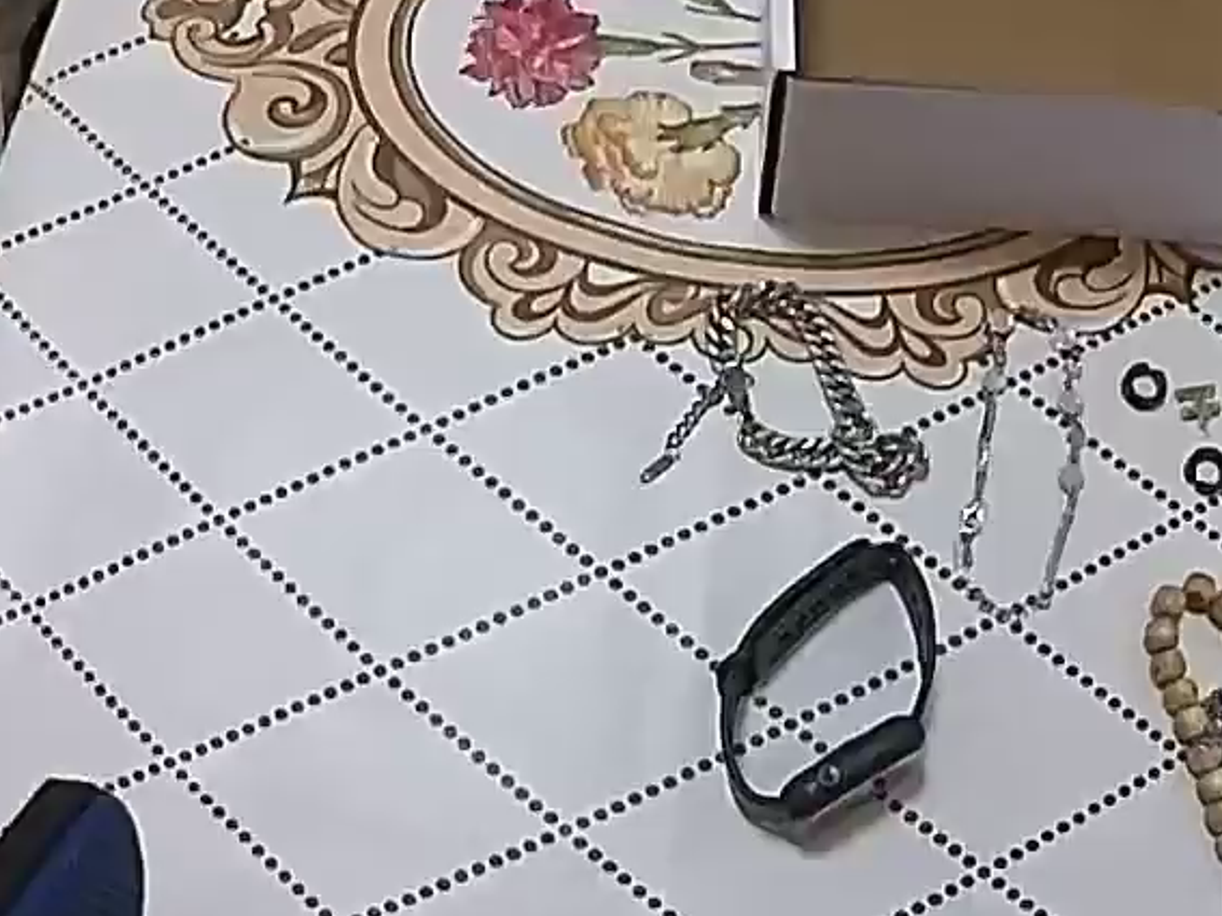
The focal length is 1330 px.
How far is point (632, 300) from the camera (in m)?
0.371
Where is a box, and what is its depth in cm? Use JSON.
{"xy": [1044, 11], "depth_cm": 41.1}
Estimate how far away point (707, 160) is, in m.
0.388
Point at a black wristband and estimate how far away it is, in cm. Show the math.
Location: (839, 781)
Edge pixels: (765, 610), (900, 767)
Apparent size = sqrt((900 - 765)^2 + (767 - 610)^2) = 207 px
Real size: about 5.2 cm
Depth = focal length * real size / apparent size = 1330 * 5.2 / 207 = 33.4 cm
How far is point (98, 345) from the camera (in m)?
0.362
